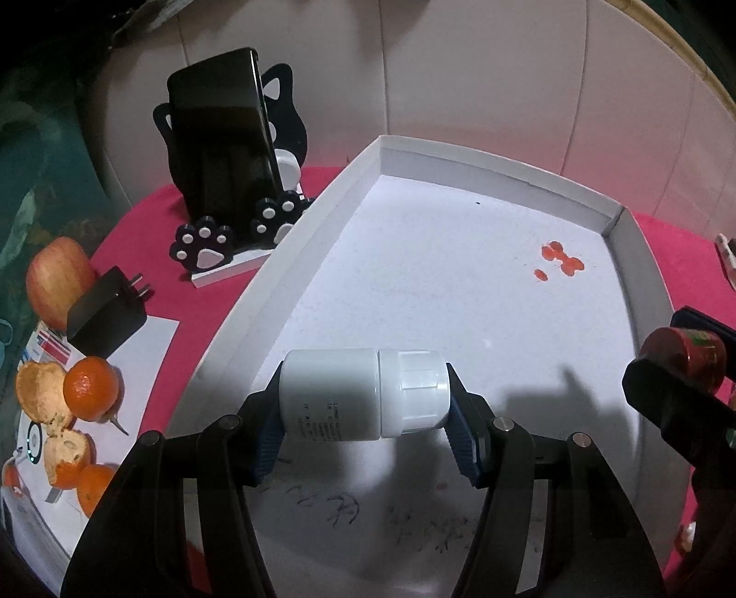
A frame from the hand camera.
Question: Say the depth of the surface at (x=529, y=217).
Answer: 20.8 cm

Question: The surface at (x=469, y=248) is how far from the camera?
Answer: 18.8 cm

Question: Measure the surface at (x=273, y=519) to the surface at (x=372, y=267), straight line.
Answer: 15.5 cm

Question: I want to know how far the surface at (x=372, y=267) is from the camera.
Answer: 18.1 cm

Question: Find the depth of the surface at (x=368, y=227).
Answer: 20.6 cm

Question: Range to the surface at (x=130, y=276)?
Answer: 19.5 cm

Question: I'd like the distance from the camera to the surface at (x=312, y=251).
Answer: 16.9 cm

